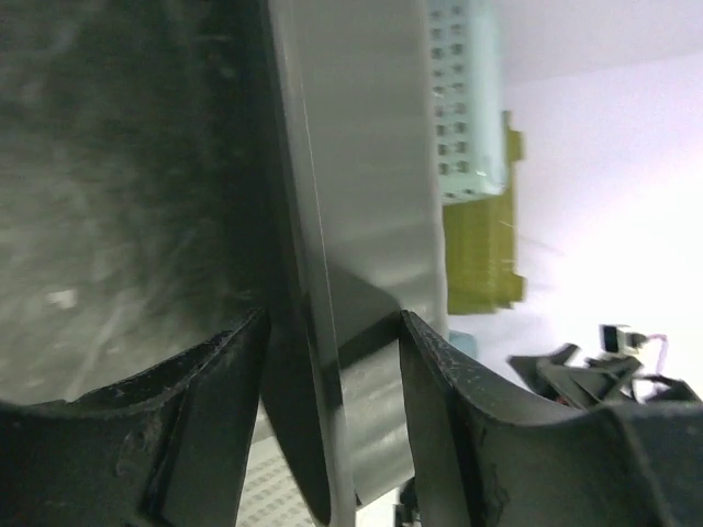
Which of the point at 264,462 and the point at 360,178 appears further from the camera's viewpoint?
the point at 264,462

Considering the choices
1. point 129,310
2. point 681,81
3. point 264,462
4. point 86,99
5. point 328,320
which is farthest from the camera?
point 681,81

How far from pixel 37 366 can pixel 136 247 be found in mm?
91

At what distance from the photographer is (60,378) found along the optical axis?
0.248 meters

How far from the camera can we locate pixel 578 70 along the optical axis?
2.721ft

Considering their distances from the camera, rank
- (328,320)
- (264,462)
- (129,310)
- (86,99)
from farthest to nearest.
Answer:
1. (264,462)
2. (129,310)
3. (86,99)
4. (328,320)

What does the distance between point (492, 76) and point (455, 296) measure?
1.103 ft

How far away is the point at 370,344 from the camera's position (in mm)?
143

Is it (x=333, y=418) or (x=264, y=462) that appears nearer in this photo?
(x=333, y=418)

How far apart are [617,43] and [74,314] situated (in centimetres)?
89.5

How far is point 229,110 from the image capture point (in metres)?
0.358

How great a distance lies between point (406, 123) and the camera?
0.146 meters

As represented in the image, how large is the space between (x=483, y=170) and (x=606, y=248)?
1.687 ft

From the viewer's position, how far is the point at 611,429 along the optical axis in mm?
36

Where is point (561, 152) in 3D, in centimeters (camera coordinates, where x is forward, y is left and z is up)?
(86.0, -42.6, 23.1)

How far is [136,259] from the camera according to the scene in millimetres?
290

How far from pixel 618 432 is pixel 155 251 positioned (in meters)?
0.313

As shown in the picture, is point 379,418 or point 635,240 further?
point 635,240

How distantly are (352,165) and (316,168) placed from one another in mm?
13

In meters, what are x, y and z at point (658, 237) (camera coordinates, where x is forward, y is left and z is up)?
(0.808, -0.586, 0.055)

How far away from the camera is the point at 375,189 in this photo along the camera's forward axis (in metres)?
0.142

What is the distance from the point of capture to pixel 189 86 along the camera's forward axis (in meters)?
0.323

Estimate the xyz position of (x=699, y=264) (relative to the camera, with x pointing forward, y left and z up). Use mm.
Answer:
(786, -645, 4)
